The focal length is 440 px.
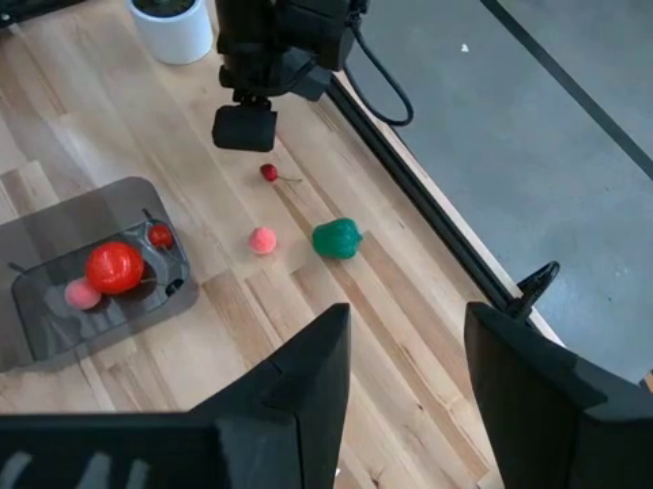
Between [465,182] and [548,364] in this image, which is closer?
[548,364]

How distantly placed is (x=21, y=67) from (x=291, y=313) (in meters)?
0.50

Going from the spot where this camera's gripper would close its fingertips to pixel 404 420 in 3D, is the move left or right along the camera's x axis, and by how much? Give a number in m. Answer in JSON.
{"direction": "right", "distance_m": 0.064}

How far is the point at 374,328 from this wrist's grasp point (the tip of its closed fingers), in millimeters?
412

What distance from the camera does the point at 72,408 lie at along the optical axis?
47.3 centimetres

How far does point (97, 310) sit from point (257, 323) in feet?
0.57

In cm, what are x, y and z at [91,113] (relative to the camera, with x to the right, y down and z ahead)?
(-30.6, -17.3, 61.1)

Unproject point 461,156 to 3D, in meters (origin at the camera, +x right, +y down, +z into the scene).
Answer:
(0.517, -0.335, 1.639)

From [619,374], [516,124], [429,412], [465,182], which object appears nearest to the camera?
[429,412]

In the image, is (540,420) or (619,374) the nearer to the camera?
(540,420)

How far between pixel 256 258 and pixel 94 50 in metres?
0.39

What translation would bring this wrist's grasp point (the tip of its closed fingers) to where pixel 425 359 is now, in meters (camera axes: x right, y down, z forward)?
(0.092, 0.113, 0.390)

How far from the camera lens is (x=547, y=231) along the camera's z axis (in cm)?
152.4

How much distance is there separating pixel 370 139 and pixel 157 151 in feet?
0.91

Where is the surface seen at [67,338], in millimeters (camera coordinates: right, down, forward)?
(-275, 101, 498)

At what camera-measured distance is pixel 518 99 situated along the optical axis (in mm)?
1756

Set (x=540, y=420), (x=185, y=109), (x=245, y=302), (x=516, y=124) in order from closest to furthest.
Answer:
1. (x=540, y=420)
2. (x=245, y=302)
3. (x=185, y=109)
4. (x=516, y=124)

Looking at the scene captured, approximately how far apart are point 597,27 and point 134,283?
2325 mm

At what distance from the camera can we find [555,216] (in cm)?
154.8

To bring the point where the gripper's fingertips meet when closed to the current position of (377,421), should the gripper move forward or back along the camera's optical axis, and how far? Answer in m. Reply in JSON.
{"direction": "forward", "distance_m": 0.365}

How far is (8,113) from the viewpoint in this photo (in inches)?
23.82

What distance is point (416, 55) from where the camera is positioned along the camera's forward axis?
1835mm

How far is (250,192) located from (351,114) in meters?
0.18

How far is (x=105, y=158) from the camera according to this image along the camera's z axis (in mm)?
586

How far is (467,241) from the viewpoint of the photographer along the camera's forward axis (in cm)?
54.2

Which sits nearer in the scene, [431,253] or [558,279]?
[431,253]

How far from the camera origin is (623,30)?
1939mm
